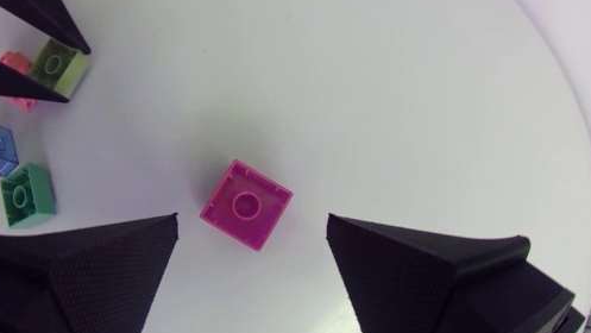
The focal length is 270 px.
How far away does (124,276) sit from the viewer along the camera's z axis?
0.064m

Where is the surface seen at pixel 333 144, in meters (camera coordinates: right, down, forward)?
(0.022, -0.012, 0.155)

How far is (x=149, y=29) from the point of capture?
145 millimetres

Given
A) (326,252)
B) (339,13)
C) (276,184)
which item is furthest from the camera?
(339,13)

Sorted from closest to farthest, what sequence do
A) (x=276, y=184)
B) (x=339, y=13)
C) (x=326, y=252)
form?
(x=276, y=184) → (x=326, y=252) → (x=339, y=13)

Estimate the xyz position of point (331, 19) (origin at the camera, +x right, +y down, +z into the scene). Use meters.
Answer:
(0.029, -0.104, 0.173)

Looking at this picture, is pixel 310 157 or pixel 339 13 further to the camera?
pixel 339 13

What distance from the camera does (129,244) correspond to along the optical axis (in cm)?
6.7

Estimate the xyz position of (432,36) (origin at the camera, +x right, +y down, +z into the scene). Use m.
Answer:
(0.122, -0.108, 0.193)

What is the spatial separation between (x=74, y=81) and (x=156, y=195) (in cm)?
8.9

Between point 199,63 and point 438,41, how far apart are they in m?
0.195

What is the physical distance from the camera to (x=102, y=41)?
13.7 centimetres

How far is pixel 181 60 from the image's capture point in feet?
0.479

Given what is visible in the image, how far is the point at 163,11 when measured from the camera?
0.150 metres

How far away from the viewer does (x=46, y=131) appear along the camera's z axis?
12.0 cm

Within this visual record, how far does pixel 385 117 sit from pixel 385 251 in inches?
4.35

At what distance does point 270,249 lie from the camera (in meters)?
0.138

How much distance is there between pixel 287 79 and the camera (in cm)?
15.7

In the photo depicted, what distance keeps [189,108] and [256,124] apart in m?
0.039

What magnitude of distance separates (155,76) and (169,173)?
6.1cm

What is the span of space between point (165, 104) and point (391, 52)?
0.158 m

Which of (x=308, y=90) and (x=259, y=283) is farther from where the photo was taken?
(x=308, y=90)

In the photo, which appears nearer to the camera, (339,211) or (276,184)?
(276,184)
